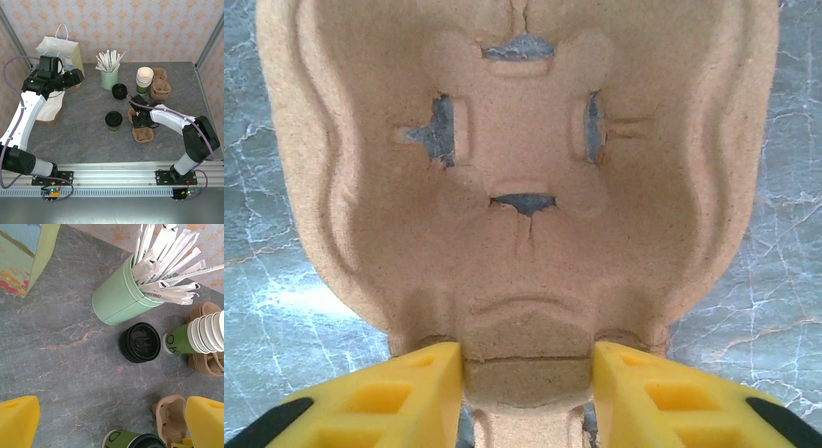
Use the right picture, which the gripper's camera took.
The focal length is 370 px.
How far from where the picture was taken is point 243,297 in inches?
5.09

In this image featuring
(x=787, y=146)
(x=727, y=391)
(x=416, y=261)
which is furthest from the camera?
(x=787, y=146)

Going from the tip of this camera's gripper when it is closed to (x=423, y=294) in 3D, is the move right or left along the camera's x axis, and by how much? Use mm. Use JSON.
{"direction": "left", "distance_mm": 26}

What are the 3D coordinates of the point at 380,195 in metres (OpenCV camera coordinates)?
(-0.036, -0.006, 0.091)

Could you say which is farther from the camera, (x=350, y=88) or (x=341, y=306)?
(x=341, y=306)

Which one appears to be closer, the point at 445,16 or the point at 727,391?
the point at 727,391

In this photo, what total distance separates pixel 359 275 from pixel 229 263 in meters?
0.08

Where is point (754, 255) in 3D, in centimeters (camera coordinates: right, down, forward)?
(8.2, 1.2, 13.0)

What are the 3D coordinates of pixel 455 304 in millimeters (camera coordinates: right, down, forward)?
(-18, 20, 90)

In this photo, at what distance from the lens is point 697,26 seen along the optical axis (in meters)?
0.07

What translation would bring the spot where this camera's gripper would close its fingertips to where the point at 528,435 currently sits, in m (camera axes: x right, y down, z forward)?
(0.000, 0.022, 0.003)

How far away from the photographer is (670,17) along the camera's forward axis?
0.08 metres

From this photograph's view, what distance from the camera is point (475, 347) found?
0.09m

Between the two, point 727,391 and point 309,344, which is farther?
point 309,344

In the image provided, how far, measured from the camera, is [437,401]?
69 millimetres

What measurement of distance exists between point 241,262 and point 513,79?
0.11m

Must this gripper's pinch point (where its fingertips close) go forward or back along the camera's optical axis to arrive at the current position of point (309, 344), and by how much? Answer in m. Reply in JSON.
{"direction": "forward", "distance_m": 0.040}

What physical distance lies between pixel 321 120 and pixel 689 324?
13.3 cm

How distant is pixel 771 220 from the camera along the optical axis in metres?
0.13

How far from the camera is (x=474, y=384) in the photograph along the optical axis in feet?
0.29

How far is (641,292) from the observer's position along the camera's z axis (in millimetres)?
90

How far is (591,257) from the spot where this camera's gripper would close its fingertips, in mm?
31

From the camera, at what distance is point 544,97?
0.366ft

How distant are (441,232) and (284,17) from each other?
59 mm

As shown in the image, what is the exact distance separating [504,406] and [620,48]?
3.77 inches

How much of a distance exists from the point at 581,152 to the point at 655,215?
1.33 inches

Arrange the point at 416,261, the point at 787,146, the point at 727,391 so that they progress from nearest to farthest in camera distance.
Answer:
the point at 727,391 < the point at 416,261 < the point at 787,146
